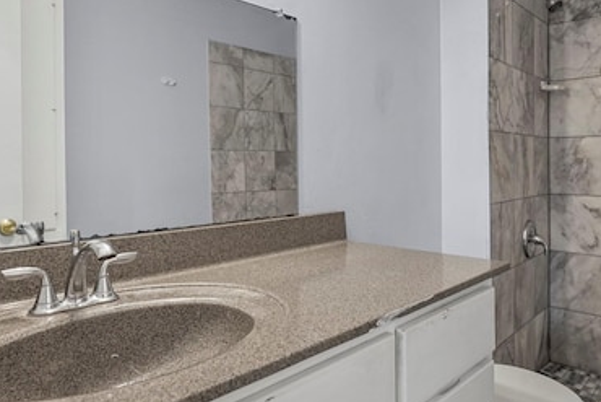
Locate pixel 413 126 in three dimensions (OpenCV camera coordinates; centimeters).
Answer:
(48, -32, 201)

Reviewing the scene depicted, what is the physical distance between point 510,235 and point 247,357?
183 cm

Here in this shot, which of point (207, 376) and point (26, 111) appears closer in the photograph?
point (207, 376)

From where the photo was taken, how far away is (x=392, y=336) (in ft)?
3.10

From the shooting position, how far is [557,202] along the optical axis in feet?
8.69

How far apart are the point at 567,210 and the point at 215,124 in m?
2.15

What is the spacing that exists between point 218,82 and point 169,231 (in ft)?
1.46

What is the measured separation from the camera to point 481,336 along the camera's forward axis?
4.00 ft

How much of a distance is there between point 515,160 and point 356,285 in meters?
1.53

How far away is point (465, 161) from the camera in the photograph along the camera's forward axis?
211 cm

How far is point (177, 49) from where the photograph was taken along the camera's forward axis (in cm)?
124

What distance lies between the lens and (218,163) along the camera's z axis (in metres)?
1.33

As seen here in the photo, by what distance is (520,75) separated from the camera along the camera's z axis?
90.0 inches

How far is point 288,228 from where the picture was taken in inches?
57.8

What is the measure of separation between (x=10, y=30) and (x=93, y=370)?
0.68m

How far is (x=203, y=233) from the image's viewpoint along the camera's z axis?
1.25m

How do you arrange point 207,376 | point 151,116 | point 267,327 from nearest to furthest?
1. point 207,376
2. point 267,327
3. point 151,116

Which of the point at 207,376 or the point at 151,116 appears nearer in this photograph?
the point at 207,376

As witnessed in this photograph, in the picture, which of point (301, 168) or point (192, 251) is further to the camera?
point (301, 168)

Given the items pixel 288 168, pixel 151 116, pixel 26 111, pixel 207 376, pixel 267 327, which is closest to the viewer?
pixel 207 376

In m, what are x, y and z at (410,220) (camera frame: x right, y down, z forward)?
(0.45, 0.07, 1.99)

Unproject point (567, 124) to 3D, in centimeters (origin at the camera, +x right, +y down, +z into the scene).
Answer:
(145, -42, 257)

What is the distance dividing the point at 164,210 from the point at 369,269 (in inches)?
21.1
